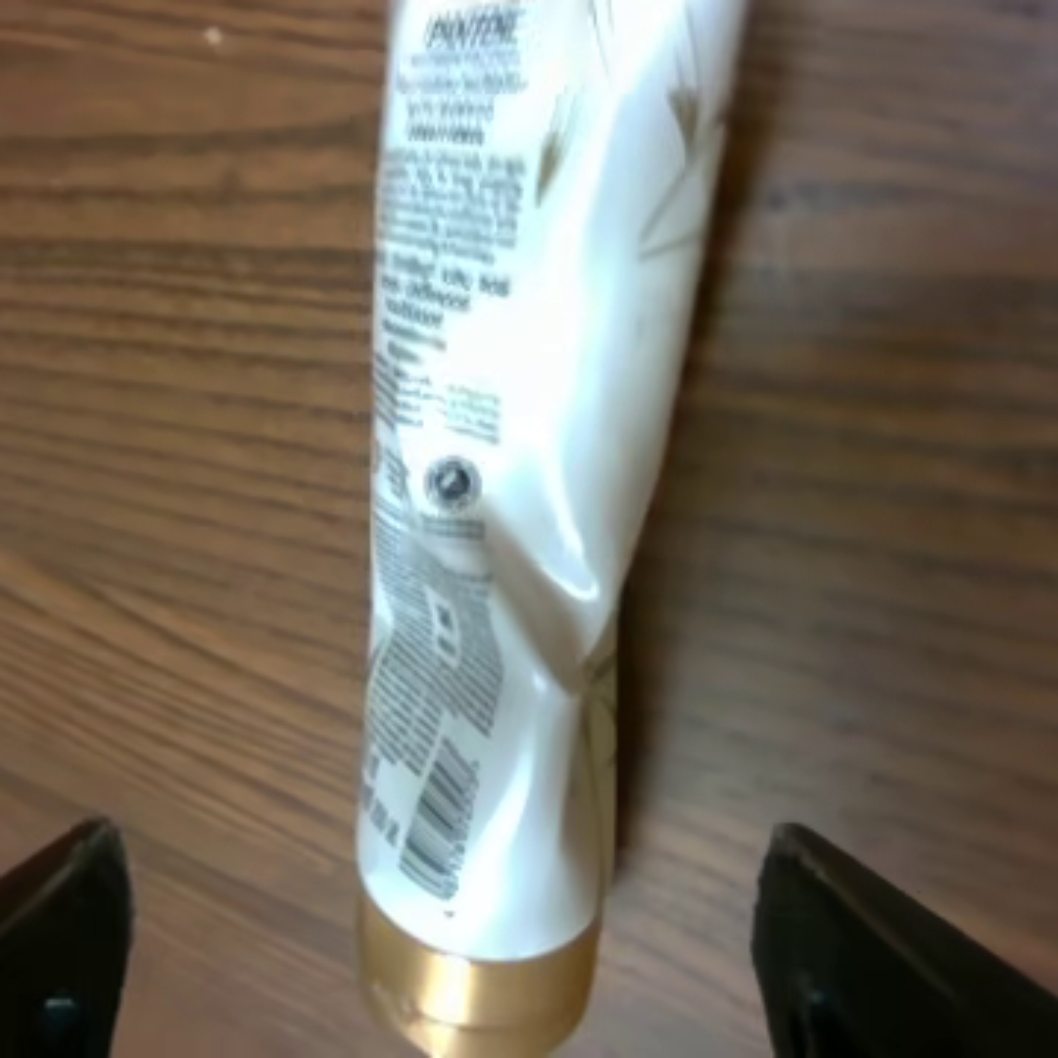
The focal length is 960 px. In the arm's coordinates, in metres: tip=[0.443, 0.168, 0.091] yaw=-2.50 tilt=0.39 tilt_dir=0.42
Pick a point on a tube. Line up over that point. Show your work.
Tube: at (553, 127)
Going straight down, the gripper lands at: (568, 655)
Offset right in the picture ≈ -0.005 m
Offset up in the picture ≈ 0.071 m
Picture right, in the arm's axes = (cos(yaw), sin(yaw)) = (cos(-2.50), sin(-2.50)) = (-0.801, -0.598)
Picture up, in the arm's axes = (-sin(yaw), cos(yaw)) = (0.598, -0.801)
Move = offset right * picture right + offset up * picture up = -0.005 * (-0.801, -0.598) + 0.071 * (0.598, -0.801) = (0.046, -0.054) m
Target = tip + move = (0.443, 0.168) + (0.046, -0.054) = (0.489, 0.114) m
Length of the move = sqrt(0.046^2 + (-0.054)^2) = 0.071 m
Lined up to begin with (within 0.02 m)? 0.071 >= 0.02, so no
